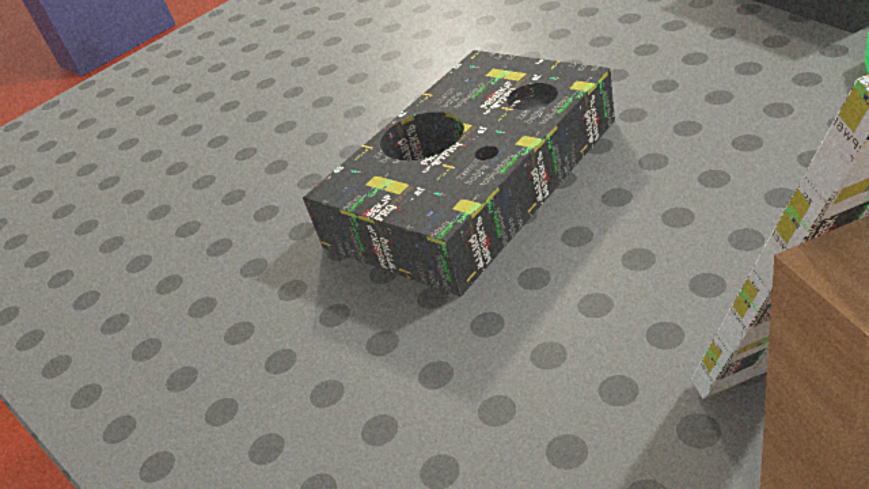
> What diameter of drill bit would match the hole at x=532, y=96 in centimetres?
3.2
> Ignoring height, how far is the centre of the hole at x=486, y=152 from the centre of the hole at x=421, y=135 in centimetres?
5.0
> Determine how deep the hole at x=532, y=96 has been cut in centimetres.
0.8
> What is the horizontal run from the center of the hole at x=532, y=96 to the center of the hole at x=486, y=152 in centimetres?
6.1
